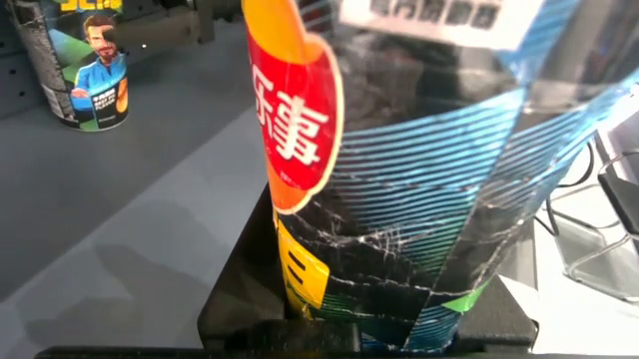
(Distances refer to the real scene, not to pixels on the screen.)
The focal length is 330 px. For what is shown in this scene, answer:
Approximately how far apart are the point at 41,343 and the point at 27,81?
248 millimetres

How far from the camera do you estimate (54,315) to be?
0.208m

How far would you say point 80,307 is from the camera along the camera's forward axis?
21.6 cm

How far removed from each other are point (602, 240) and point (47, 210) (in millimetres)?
1757

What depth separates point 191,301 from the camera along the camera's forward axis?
0.244 metres

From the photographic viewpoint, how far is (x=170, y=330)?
0.227 m

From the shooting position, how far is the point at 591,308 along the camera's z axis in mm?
1086

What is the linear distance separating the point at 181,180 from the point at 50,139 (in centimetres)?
12.2

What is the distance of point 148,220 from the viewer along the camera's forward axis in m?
0.275

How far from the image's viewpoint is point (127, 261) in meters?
0.246

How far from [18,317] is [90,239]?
2.46 inches

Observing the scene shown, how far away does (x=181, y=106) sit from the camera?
1.257ft

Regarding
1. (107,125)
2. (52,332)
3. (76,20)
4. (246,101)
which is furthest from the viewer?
(246,101)

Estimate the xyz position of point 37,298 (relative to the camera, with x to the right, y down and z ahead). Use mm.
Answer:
(-184, 75, 211)

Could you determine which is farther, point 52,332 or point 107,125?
point 107,125

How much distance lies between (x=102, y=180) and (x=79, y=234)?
0.185 feet

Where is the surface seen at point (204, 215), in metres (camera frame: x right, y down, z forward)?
(-0.104, 0.029, 0.297)

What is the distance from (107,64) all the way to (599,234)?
1763mm

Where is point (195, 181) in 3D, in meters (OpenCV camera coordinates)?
(-0.121, -0.002, 0.319)

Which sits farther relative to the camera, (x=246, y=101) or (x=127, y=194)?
(x=246, y=101)

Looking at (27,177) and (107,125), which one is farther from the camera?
(107,125)

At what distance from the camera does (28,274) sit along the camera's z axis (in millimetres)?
218

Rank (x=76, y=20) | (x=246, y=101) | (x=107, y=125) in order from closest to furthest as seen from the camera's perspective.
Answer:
(x=76, y=20)
(x=107, y=125)
(x=246, y=101)
